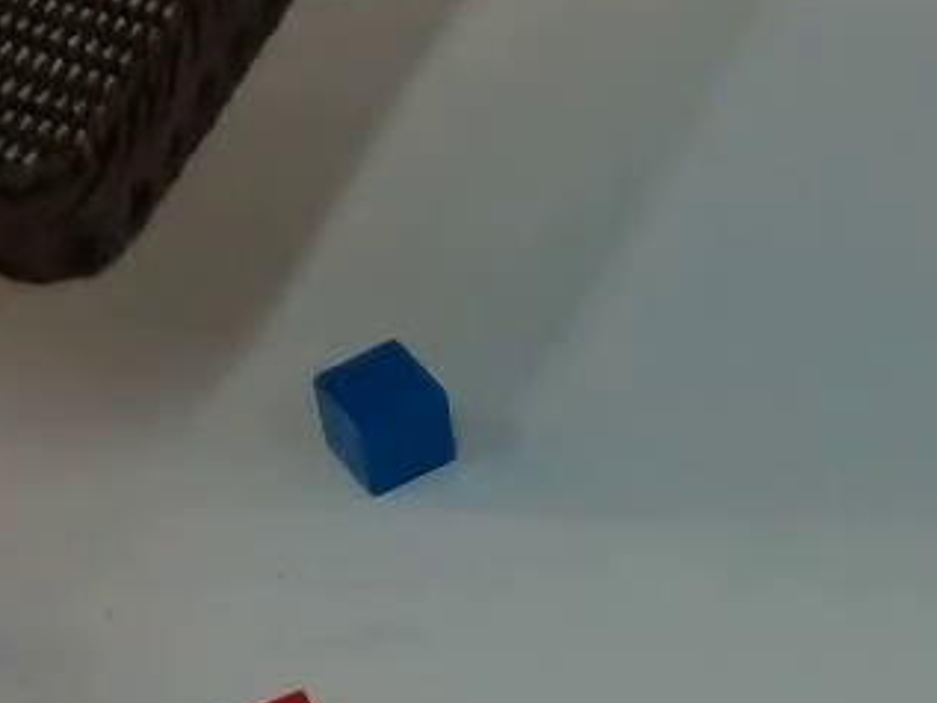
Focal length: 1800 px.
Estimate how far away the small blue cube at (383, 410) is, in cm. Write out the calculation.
Actual size ~ 3.9 cm
Opposite edges: (355, 354), (416, 476)
Apparent size = sqrt((416 - 355)**2 + (476 - 354)**2) = 136 px
Distance = focal length * actual size / apparent size = 1800 * 3.9 / 136 = 51.6 cm
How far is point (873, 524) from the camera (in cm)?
52.1
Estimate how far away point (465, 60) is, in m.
0.678
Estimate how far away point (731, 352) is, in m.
0.570
